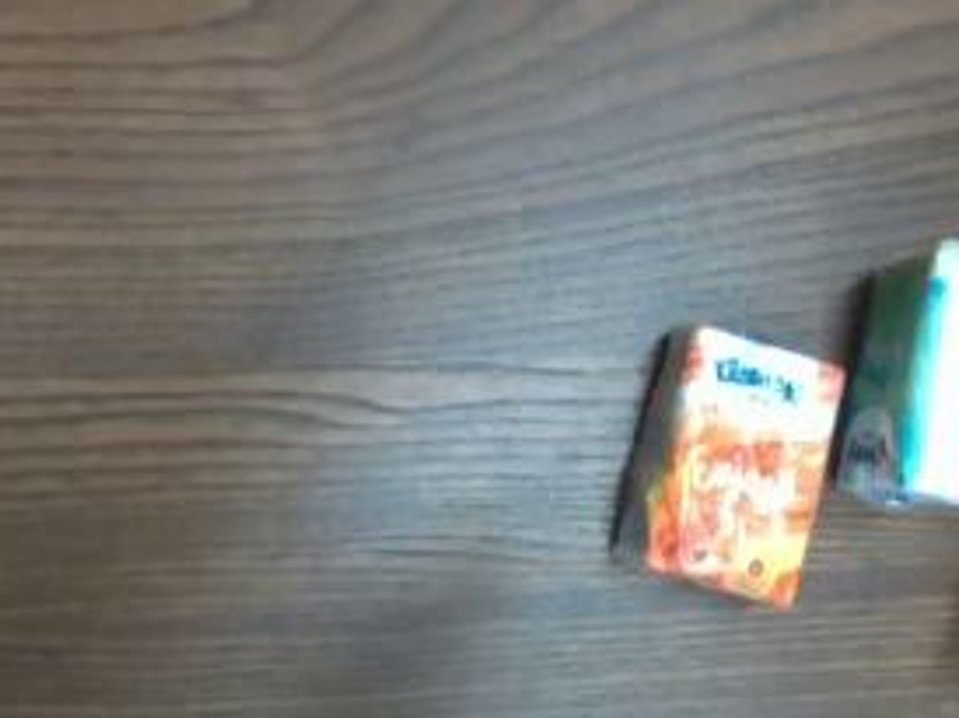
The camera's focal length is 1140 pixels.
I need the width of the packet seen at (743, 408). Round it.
around 6 centimeters
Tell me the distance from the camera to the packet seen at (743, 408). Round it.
around 34 centimeters
